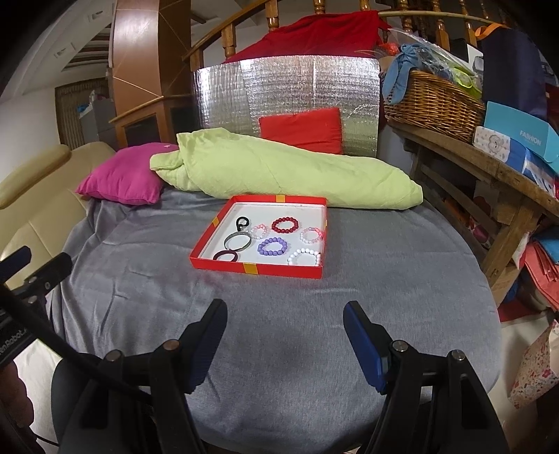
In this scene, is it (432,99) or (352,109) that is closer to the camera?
(432,99)

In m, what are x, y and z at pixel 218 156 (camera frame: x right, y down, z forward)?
(-0.193, -0.268, 0.582)

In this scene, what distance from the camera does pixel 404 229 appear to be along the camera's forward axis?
0.49 m

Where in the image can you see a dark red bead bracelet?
[285,224]

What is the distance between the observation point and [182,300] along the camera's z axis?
0.36 m

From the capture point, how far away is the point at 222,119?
3.350 feet

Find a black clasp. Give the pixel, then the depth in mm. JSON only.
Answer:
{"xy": [243, 222], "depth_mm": 539}

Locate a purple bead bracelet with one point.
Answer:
(271, 246)

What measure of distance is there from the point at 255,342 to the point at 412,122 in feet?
2.72

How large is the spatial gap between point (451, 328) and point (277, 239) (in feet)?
1.29

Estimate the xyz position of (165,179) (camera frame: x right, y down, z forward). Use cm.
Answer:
(-40.7, -23.0, 63.7)

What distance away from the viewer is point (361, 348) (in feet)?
0.28

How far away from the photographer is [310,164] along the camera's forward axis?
55.7cm

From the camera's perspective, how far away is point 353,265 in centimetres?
40.5

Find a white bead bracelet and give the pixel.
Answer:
[304,257]

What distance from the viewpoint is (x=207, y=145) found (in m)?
0.63

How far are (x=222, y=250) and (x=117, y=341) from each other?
0.976 feet

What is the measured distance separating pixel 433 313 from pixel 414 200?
34.6 centimetres

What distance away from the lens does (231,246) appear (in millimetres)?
468

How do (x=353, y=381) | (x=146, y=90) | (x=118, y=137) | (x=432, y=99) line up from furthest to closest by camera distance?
(x=118, y=137) → (x=146, y=90) → (x=432, y=99) → (x=353, y=381)

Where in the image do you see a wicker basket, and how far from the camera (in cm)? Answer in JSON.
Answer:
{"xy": [433, 105], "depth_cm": 47.6}

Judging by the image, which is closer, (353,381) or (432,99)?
(353,381)

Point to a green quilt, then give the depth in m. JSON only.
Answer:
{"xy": [280, 171], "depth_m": 0.557}
